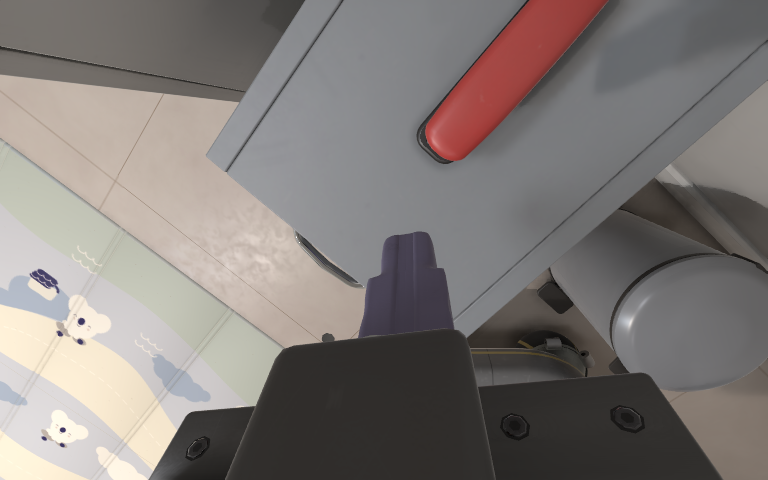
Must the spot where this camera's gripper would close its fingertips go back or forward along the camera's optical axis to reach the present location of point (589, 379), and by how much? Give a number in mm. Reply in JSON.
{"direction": "back", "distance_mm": 92}

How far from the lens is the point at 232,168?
299 millimetres

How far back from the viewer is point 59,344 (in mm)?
1192

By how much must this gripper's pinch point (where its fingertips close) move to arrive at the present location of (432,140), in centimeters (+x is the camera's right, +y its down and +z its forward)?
(1.8, -7.1, 6.4)

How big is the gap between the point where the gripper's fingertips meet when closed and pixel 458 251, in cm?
15.2

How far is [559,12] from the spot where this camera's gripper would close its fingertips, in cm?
16.6

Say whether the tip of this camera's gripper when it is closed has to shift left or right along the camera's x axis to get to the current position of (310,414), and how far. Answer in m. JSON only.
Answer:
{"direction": "left", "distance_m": 0.022}

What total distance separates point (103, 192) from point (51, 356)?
66.7cm

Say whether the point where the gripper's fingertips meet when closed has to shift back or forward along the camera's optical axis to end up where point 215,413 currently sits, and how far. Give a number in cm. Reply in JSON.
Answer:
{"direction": "back", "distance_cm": 8.0}

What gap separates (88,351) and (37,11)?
4.450ft

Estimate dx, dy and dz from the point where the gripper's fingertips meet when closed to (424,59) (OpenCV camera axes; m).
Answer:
(0.017, -0.141, 0.101)

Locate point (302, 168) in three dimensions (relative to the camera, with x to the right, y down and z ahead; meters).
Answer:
(-0.067, -0.059, 0.293)

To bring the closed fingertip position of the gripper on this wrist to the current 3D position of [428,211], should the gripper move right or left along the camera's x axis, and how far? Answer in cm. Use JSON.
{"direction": "right", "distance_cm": 2.4}

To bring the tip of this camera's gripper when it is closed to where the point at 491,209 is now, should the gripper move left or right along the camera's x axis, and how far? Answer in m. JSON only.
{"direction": "right", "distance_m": 0.075}

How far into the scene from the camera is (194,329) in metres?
1.113

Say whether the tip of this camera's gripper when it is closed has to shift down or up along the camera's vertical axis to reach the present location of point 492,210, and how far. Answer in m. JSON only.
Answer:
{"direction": "up", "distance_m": 0.033}

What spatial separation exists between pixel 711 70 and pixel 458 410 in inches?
12.73

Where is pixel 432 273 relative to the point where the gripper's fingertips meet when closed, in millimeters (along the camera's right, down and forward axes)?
(4, 2, -37)

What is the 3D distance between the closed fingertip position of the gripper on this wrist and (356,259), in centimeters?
16.0

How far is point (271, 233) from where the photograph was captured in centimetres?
99.0
